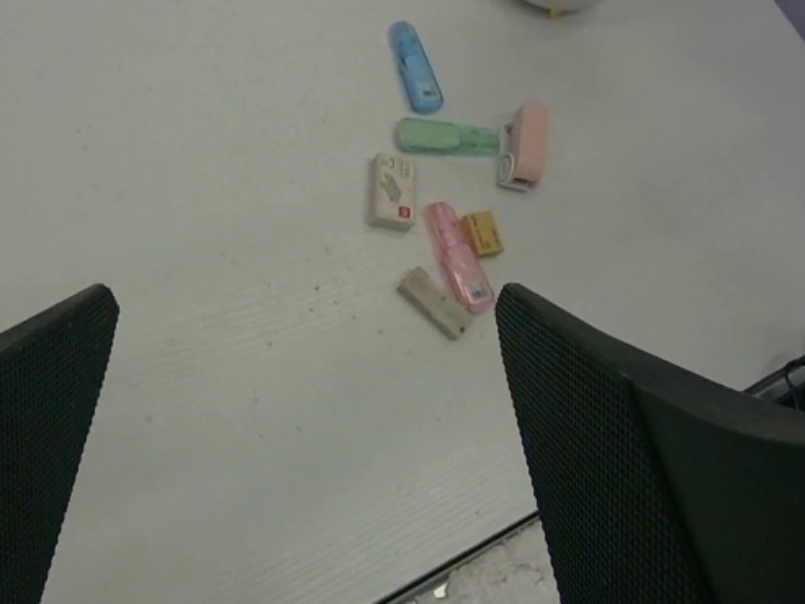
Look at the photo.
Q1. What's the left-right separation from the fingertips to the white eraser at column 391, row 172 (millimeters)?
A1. Right by 52 mm.

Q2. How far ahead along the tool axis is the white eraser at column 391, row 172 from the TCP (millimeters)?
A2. 256 mm.

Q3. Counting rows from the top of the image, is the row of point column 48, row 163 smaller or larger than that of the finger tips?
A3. Smaller.

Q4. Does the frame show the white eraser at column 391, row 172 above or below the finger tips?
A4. Above.

